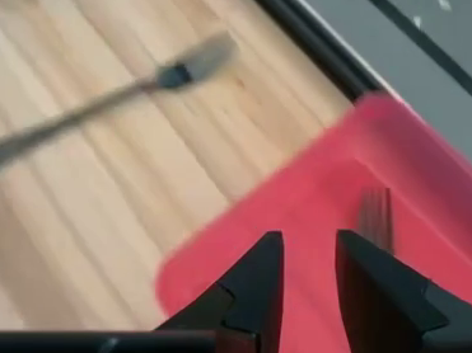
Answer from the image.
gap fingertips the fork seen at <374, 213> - 192 millimeters
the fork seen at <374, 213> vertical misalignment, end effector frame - 72 millimeters down
